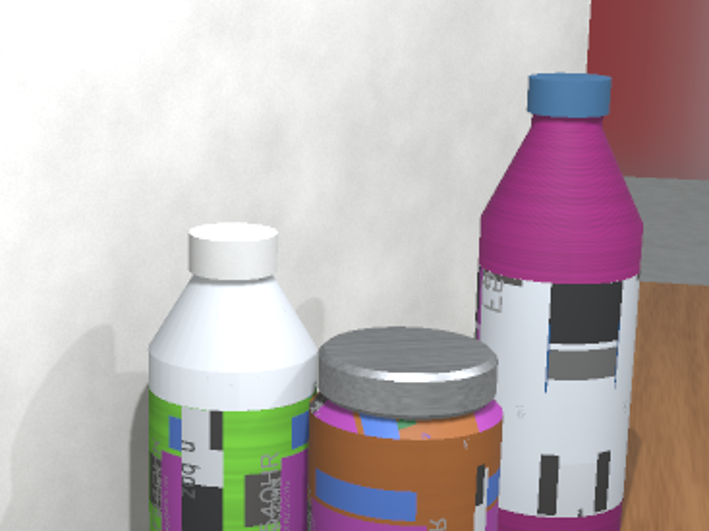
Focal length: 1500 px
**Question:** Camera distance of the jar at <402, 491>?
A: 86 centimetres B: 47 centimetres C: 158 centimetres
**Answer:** B

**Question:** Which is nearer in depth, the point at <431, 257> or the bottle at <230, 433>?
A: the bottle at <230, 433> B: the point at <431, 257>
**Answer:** A

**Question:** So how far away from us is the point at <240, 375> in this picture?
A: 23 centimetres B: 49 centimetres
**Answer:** B

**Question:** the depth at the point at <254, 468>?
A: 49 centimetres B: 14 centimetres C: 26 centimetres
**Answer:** A

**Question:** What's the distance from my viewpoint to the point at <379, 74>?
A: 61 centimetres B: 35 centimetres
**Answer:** A

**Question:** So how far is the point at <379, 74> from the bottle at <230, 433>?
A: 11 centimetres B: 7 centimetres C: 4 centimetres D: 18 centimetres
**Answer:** D

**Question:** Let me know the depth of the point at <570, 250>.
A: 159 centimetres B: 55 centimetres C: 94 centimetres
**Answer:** B

